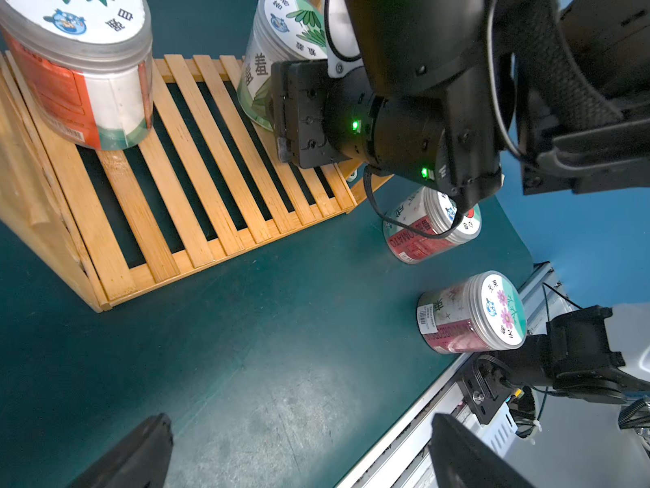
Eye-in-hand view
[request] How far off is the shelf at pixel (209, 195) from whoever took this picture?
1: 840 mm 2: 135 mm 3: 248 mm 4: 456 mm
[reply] 3
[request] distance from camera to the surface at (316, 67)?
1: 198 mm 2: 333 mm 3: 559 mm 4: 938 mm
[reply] 1
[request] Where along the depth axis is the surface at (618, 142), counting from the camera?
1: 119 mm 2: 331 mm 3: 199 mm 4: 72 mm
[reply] 1
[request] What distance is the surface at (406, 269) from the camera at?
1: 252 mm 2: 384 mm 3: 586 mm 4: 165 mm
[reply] 2
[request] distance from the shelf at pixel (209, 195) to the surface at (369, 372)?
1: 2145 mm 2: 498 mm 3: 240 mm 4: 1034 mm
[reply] 3
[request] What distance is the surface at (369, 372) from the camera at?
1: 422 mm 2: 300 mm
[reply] 2
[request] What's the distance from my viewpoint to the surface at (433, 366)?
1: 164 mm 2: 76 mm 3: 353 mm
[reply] 3
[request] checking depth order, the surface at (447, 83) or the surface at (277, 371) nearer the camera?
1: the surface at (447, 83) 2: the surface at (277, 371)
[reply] 1
